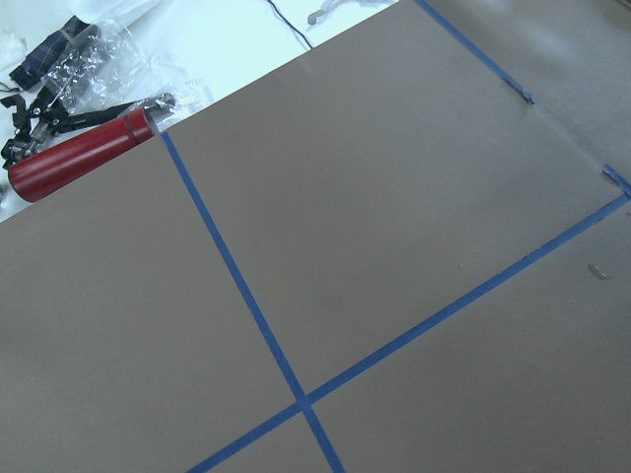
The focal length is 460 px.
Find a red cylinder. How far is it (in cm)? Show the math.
Location: (53, 168)
Endpoints: (13, 188), (150, 126)
Apparent span = sqrt((150 - 13)^2 + (188 - 126)^2) = 150 px
True span ≈ 22.3 cm
Depth = focal length * true span / apparent span = 460 * 22.3 / 150 = 68.4 cm
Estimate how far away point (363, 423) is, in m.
0.43
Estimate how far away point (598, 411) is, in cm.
40.1
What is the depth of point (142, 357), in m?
0.49
